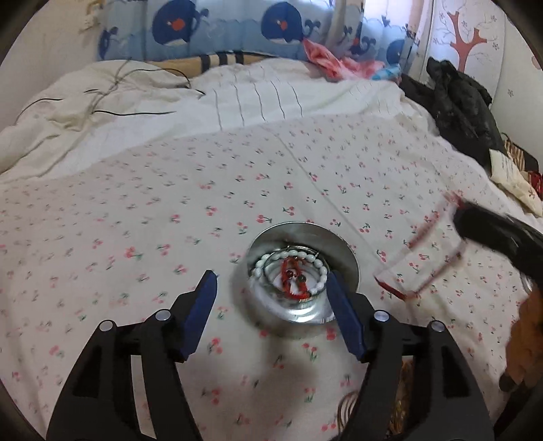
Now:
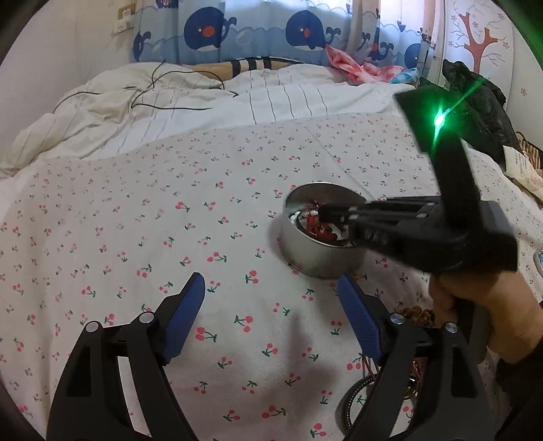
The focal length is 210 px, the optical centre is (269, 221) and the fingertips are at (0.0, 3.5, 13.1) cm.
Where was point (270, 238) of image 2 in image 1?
[233, 294]
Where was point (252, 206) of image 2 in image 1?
[212, 248]
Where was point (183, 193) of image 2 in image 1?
[134, 231]
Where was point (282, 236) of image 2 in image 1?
[247, 288]
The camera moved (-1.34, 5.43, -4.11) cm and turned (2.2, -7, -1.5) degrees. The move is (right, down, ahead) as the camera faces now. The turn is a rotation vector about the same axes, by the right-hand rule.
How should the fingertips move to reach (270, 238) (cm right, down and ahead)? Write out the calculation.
In image 1: (233, 294)
Lens distortion: small
Without the rotation = (233, 294) rotated by (-2.2, 7, 1.5) degrees = (257, 301)
Parallax in y = 301 - 238 = 63 px
Pixels from centre = 301 - 221 = 80 px
Depth = (focal length · move down - pixels from centre · move ahead) / parallax = (210 · 5.43 - 80 · (-4.11)) / 63 = (1140.3 - (-328.8)) / 63 = 1469.1 / 63 = 23.3 cm
Right of the camera = (x - centre x) · depth / focal length = (270 - 269) · 23.3 / 210 = 0.1 cm
Down from the camera = (y - centre y) · depth / focal length = (238 - 221) · 23.3 / 210 = 1.9 cm
Offset = (right, down, depth) - fingertips = (0.1, 1.9, 23.3) - (0.0, 3.5, 13.1) = (0.1, -1.6, 10.2) cm
Between the fingers? no
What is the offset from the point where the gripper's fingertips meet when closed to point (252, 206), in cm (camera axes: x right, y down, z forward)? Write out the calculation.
In image 1: (212, 248)
Lens distortion: small
Without the rotation = (212, 248) rotated by (-2.2, 7, 1.5) degrees = (238, 254)
Parallax in y = 254 - 206 = 48 px
Pixels from centre = 254 - 221 = 33 px
Depth = (focal length · move down - pixels from centre · move ahead) / parallax = (210 · 5.43 - 33 · (-4.11)) / 48 = (1140.3 - (-135.63)) / 48 = 1275.93 / 48 = 26.6 cm
Right of the camera = (x - centre x) · depth / focal length = (252 - 269) · 26.6 / 210 = -2.2 cm
Down from the camera = (y - centre y) · depth / focal length = (206 - 221) · 26.6 / 210 = -1.9 cm
Offset = (right, down, depth) - fingertips = (-2.2, -1.9, 26.6) - (0.0, 3.5, 13.1) = (-2.2, -5.4, 13.5) cm
Between the fingers? no
